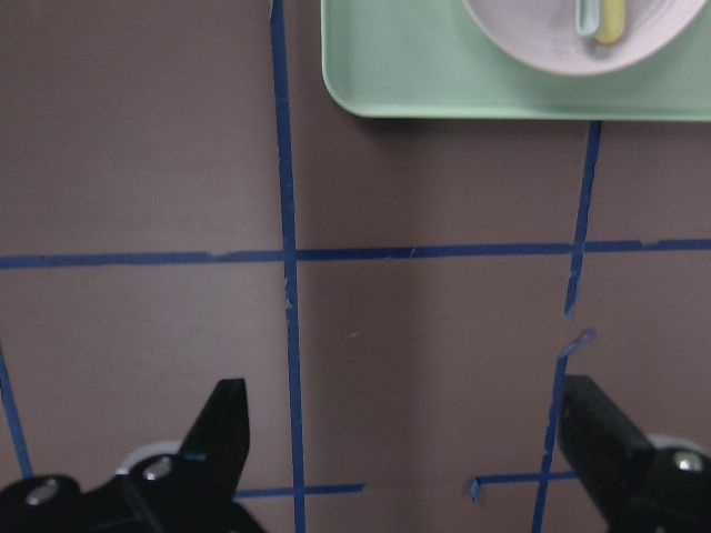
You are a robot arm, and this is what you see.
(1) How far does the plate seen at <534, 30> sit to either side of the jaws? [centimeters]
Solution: right by 10.5
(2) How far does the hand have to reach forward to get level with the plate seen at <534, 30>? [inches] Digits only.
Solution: 10.0
